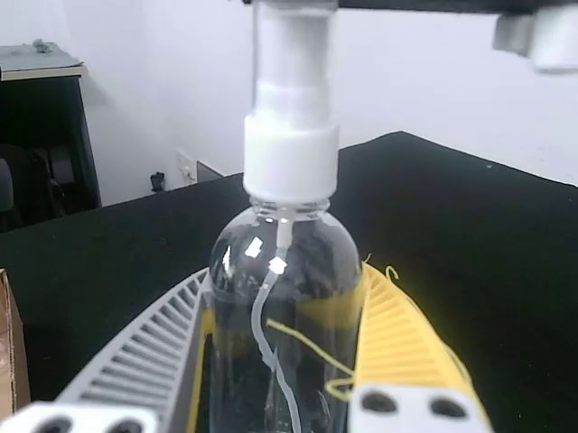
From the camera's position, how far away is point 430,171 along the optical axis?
2.175ft

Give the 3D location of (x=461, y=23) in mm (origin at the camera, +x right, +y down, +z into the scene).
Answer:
(303, -312, 685)

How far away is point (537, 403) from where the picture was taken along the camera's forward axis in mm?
272

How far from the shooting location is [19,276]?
0.39 metres

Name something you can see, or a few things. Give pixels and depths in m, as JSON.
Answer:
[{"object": "bottle", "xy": [271, 270], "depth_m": 0.099}]

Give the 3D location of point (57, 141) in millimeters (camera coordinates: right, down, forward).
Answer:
(-770, -241, 1435)

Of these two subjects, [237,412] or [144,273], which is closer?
[237,412]

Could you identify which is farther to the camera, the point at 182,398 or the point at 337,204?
the point at 337,204

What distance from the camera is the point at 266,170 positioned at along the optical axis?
0.10 m

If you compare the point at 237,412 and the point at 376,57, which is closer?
the point at 237,412

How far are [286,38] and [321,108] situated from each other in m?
0.02

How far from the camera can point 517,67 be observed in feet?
2.10

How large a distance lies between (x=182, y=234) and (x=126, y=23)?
1.32 meters

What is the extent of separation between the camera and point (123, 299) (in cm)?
35.6

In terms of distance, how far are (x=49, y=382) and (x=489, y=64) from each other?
28.61 inches

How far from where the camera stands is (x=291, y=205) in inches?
3.91

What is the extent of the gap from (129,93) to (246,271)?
65.11 inches

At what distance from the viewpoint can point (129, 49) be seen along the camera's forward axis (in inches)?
59.94
